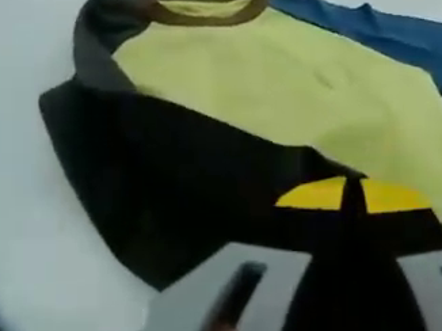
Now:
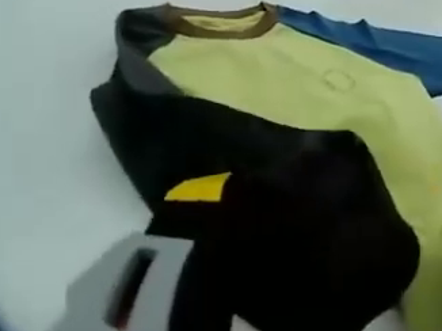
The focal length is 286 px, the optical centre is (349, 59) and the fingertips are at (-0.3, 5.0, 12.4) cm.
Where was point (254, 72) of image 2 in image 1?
[235, 66]
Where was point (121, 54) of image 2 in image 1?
[78, 49]
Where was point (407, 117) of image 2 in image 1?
[411, 118]
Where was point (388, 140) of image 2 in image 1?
[388, 146]
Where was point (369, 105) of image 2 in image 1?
[368, 104]
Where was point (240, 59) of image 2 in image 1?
[221, 50]
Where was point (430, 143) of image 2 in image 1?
[437, 148]
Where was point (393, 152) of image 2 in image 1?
[394, 159]
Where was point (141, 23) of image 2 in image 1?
[110, 11]
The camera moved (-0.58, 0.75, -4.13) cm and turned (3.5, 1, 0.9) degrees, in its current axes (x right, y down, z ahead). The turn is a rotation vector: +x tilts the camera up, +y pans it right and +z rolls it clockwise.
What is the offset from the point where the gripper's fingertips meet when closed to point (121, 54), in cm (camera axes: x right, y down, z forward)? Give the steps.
Same point in image 1: (78, 49)
Lens distortion: too large to triangulate
Depth ≈ 16.5 cm
Right of the camera ≈ -17.2 cm
Down from the camera ≈ -0.4 cm
Offset = (right, down, depth) - fingertips = (-17.2, -0.4, 16.5) - (-0.3, 5.0, 12.4) = (-16.9, -5.4, 4.1) cm
Would closing now pinch that exact spot? no
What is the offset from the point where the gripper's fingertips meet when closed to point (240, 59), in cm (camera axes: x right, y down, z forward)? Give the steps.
Same point in image 1: (221, 50)
Lens distortion: too large to triangulate
Depth ≈ 25.1 cm
Right of the camera ≈ -10.1 cm
Down from the camera ≈ -0.1 cm
Offset = (right, down, depth) - fingertips = (-10.1, -0.1, 25.1) - (-0.3, 5.0, 12.4) = (-9.8, -5.1, 12.7) cm
Would closing now pinch that exact spot? no
